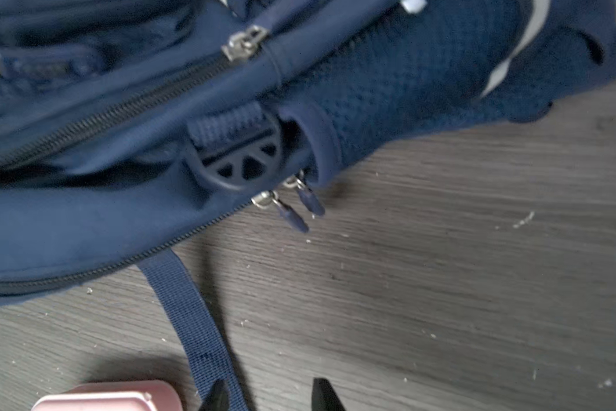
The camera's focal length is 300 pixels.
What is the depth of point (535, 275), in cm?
14.3
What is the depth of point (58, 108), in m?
0.09
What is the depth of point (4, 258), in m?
0.09
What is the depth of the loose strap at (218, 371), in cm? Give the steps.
Actual size ~ 2.5 cm
Edge pixels: (194, 383), (233, 365)
Apparent size = sqrt((233 - 194)**2 + (383 - 365)**2) = 43 px
Depth = focal length * actual size / apparent size = 300 * 2.5 / 43 = 17.4 cm
